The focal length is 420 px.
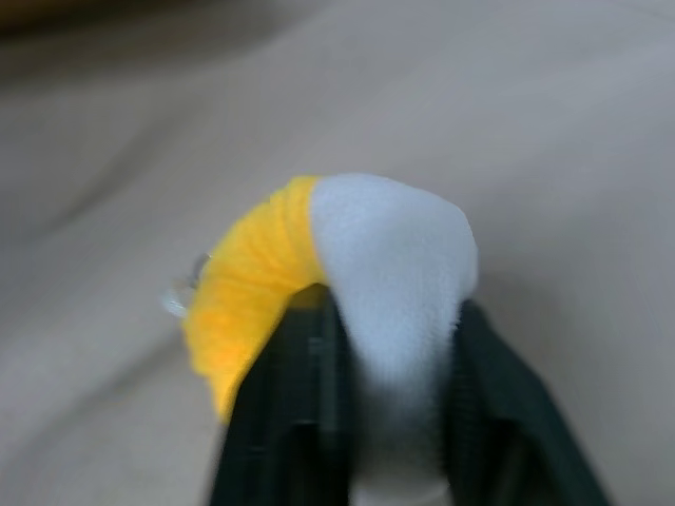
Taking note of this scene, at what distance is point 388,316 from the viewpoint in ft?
0.227

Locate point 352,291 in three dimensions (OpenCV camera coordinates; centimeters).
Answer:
(0.3, 0.6, 7.3)

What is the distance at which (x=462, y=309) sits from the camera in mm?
72

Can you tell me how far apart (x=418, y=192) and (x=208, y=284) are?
0.055 metres

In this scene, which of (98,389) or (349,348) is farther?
(98,389)

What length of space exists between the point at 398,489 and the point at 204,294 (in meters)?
0.061

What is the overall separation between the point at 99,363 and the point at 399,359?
0.095 meters

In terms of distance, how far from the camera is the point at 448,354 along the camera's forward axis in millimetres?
68

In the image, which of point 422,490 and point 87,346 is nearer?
point 422,490

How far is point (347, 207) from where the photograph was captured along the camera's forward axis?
81 mm

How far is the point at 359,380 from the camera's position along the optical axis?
0.067 m

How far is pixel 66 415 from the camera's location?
0.113 m

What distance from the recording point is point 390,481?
2.64 inches

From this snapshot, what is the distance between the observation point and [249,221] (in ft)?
0.319

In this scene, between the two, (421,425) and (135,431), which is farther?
(135,431)

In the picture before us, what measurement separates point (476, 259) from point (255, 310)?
0.049 metres

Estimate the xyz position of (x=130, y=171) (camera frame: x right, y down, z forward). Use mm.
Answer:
(-74, -30, 151)

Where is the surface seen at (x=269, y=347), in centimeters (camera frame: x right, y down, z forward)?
(-1.0, 1.5, 6.7)

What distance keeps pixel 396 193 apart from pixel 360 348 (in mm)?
31

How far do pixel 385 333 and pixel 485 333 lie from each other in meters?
0.016

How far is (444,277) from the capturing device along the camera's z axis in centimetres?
7.1
